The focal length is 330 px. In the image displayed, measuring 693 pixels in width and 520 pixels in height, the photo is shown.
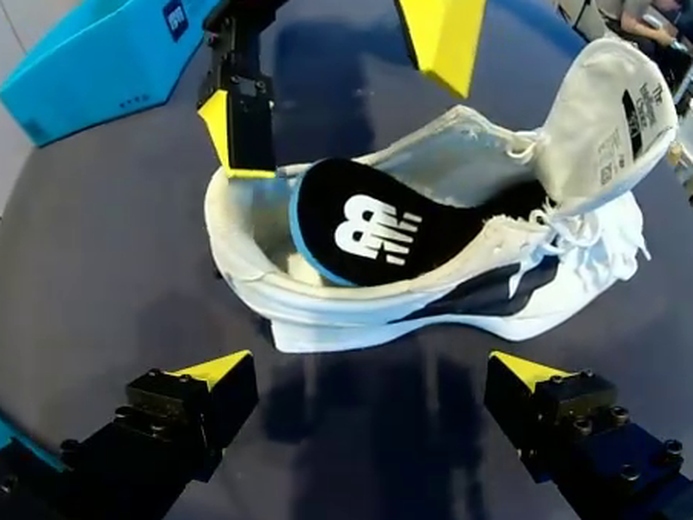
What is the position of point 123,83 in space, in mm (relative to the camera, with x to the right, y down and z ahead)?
(-273, -200, 276)

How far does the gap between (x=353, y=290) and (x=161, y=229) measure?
0.203 meters

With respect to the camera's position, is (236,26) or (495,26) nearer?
(236,26)

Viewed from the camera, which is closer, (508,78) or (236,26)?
(236,26)

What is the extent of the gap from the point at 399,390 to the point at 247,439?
0.343 feet

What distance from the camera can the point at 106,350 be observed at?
208 millimetres

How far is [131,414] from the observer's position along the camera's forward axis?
2.21 inches

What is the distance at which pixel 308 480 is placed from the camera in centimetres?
17.1

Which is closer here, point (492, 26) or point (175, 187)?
point (175, 187)

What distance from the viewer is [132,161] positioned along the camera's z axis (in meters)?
0.284

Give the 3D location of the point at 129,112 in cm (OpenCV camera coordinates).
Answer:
(-28.5, -18.0, 31.7)

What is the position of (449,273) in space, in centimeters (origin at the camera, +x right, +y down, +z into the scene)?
(3.9, 0.6, 12.0)

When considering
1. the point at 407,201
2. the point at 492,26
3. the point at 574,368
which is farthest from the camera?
the point at 492,26

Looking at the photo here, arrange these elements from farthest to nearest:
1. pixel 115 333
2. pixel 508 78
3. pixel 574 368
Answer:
pixel 508 78, pixel 115 333, pixel 574 368

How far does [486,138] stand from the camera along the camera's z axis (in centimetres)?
13.2

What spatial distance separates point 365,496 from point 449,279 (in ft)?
0.496

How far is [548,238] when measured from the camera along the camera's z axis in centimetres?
12.0

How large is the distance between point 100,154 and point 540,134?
0.437 m

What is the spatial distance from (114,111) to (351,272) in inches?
15.87

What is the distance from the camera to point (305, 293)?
13.2cm

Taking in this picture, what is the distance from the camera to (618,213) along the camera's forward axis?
0.156 meters

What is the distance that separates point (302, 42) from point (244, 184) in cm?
33.5

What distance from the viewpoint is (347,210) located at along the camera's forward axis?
0.456 feet
